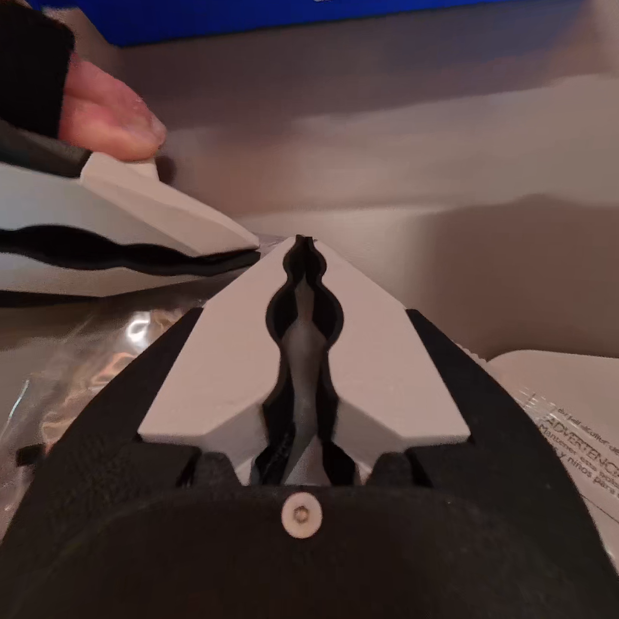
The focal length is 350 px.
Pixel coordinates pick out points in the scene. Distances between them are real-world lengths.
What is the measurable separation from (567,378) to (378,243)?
93 mm

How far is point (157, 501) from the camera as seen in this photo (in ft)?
0.176

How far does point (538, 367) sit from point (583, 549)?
106 millimetres

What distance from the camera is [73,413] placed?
0.508ft

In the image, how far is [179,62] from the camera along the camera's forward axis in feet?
0.582

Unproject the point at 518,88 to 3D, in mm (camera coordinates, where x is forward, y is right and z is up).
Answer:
(165, 105, 112)

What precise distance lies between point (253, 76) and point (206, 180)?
65mm

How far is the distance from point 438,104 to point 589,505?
0.182 m

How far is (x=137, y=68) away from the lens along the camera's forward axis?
7.01 inches

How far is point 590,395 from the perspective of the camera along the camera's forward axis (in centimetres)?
14.2

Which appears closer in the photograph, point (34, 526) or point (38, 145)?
point (34, 526)

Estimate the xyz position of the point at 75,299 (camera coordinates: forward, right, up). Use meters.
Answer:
(0.140, -0.096, 0.005)

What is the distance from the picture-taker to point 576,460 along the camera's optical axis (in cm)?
13.9

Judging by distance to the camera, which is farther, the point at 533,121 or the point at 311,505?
the point at 533,121

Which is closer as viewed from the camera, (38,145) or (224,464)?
(224,464)

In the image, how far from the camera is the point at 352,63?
172 mm

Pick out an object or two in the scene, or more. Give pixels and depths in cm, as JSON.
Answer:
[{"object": "printed plastic bag", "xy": [608, 467], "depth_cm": 13.8}]

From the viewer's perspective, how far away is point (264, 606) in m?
0.045
